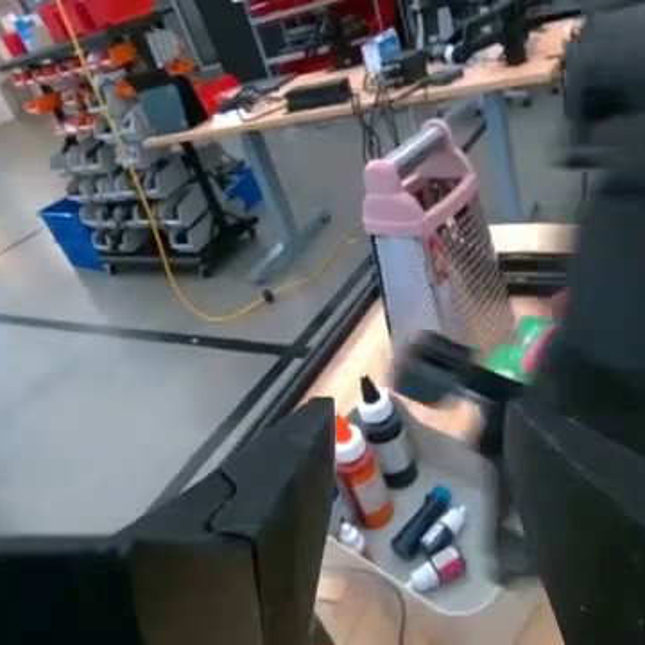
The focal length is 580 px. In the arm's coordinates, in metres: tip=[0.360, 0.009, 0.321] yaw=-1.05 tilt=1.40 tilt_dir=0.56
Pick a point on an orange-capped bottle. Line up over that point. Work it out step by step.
Orange-capped bottle: at (359, 473)
Where the gripper would land: below the picture
Error right in the picture ≈ -0.078 m
Error up in the picture ≈ 0.254 m
Picture right, in the arm's axes = (cos(yaw), sin(yaw)) = (cos(-1.05), sin(-1.05)) = (0.498, -0.867)
Picture up, in the arm's axes = (-sin(yaw), cos(yaw)) = (0.867, 0.498)
Move = error right × picture right + error up × picture up = -0.078 × (0.498, -0.867) + 0.254 × (0.867, 0.498) = (0.181, 0.194) m
New position = tip + move = (0.360, 0.009) + (0.181, 0.194) = (0.541, 0.203) m
Length of the move = √(0.181² + 0.194²) = 0.265 m
Lined up before moving (within 0.02 m)? 0.265 ≥ 0.02, so no
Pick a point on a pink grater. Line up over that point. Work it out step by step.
Pink grater: at (423, 217)
Where the gripper would land: below the picture
Error right in the picture ≈ 0.011 m
Error up in the picture ≈ 0.418 m
Picture right, in the arm's axes = (cos(yaw), sin(yaw)) = (cos(-1.05), sin(-1.05)) = (0.498, -0.867)
Picture up, in the arm's axes = (-sin(yaw), cos(yaw)) = (0.867, 0.498)
Move = error right × picture right + error up × picture up = 0.011 × (0.498, -0.867) + 0.418 × (0.867, 0.498) = (0.368, 0.199) m
New position = tip + move = (0.360, 0.009) + (0.368, 0.199) = (0.728, 0.208) m
Length of the move = √(0.368² + 0.199²) = 0.418 m
Lined up before moving (within 0.02 m)? 0.418 ≥ 0.02, so no
